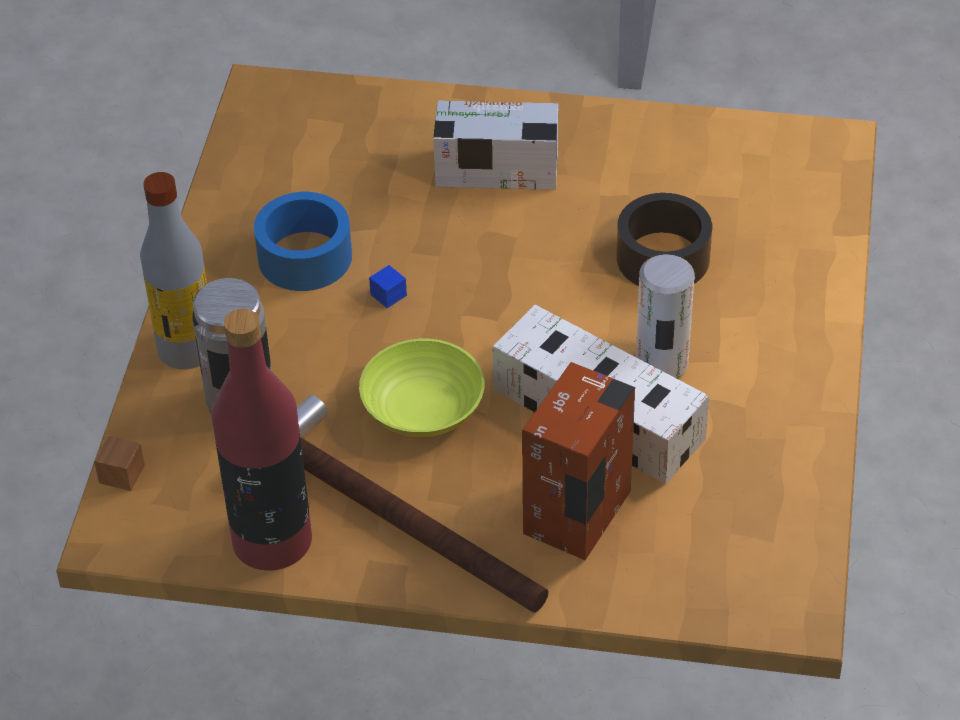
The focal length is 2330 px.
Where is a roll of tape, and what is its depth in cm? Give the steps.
Position in the image: (299, 220)
Edge pixels: (256, 245), (350, 237)
Size in pixels = √((350 − 256)² + (245 − 237)²) = 94 px
Actual size ≈ 9.7 cm
Depth = focal length × actual size ÷ size in pixels = 2330 × 9.7 ÷ 94 = 240.4 cm
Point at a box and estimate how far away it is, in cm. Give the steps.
Position in the image: (577, 460)
Edge pixels: (572, 554), (580, 365)
Size in pixels = √((580 − 572)² + (554 − 365)²) = 189 px
Actual size ≈ 18.2 cm
Depth = focal length × actual size ÷ size in pixels = 2330 × 18.2 ÷ 189 = 224.4 cm
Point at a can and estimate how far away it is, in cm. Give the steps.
Position in the image: (665, 313)
Edge pixels: (638, 314), (691, 317)
Size in pixels = √((691 − 638)² + (317 − 314)²) = 53 px
Actual size ≈ 5.2 cm
Depth = focal length × actual size ÷ size in pixels = 2330 × 5.2 ÷ 53 = 228.6 cm
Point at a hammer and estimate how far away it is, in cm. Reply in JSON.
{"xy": [412, 517], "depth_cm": 218.6}
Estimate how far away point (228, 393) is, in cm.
203.1
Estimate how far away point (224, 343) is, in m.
2.206
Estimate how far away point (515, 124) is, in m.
2.483
